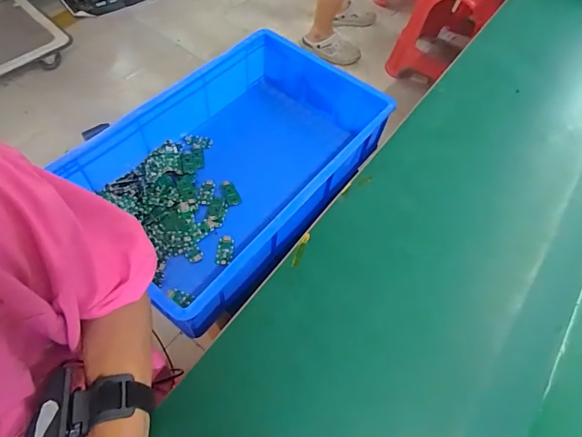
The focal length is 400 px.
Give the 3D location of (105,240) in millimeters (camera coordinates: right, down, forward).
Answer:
(-149, 18, 325)

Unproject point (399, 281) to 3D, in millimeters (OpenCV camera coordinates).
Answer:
(131, 76, 485)

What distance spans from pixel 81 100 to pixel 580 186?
1.61m

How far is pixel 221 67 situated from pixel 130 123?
0.838 ft

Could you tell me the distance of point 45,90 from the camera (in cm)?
153.2

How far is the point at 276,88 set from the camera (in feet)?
3.50

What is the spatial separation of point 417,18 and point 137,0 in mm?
1331

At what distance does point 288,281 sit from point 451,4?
6.121ft

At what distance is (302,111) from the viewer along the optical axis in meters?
1.05

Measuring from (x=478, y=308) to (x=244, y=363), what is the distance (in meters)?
0.27

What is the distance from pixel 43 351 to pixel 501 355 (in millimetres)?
467

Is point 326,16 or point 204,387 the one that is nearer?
point 204,387

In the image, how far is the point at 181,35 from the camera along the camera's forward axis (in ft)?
5.96

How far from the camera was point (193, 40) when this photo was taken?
182.5 centimetres

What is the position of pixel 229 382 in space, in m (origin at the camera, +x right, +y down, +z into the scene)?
(-0.062, 0.166, 0.407)

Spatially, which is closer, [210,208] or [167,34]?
[210,208]

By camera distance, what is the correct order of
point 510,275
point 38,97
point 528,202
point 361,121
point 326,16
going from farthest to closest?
point 326,16 > point 38,97 > point 361,121 > point 528,202 > point 510,275

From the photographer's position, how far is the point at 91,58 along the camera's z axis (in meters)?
1.69

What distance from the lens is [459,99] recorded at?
63.9 cm

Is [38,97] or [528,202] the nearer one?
[528,202]

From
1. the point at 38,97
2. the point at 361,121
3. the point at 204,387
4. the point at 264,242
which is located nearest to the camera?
the point at 204,387

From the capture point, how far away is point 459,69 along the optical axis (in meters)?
0.70

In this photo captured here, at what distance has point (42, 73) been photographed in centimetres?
160.1
